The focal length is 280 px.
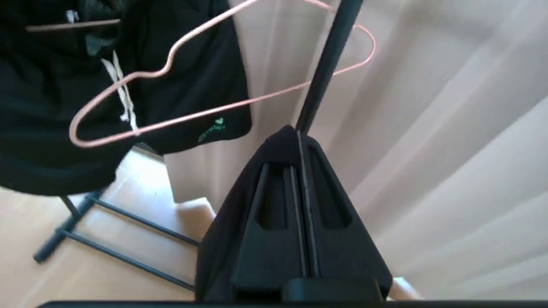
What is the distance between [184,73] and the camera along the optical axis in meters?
0.526

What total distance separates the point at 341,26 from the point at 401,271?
3.958 feet

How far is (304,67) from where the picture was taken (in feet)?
1.887

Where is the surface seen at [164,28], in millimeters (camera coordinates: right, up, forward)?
(-182, 209, 455)

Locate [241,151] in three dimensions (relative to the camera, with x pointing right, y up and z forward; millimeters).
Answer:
(-111, 11, 943)

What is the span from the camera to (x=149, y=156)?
1.469 metres

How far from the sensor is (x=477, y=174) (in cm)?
63.8

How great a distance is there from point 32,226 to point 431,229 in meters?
1.527

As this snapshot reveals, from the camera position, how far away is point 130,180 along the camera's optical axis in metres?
1.361

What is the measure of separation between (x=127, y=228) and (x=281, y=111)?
3.123 ft

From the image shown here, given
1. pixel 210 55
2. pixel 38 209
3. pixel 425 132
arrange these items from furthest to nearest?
1. pixel 38 209
2. pixel 425 132
3. pixel 210 55

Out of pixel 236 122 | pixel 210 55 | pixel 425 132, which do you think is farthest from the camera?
pixel 236 122

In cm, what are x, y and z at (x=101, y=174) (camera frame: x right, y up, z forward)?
(-38.4, -4.2, 60.8)

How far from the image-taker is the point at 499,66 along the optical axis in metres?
0.482

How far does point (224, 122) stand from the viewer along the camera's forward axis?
0.734 metres

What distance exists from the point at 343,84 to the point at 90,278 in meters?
1.177

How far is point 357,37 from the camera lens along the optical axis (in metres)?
0.529

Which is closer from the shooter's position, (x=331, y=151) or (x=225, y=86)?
(x=225, y=86)

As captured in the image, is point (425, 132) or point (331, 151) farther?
point (331, 151)

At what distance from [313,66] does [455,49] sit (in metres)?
0.245

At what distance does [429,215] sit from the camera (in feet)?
2.639

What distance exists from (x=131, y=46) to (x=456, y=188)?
2.525 ft

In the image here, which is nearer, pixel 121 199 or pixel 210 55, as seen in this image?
pixel 210 55
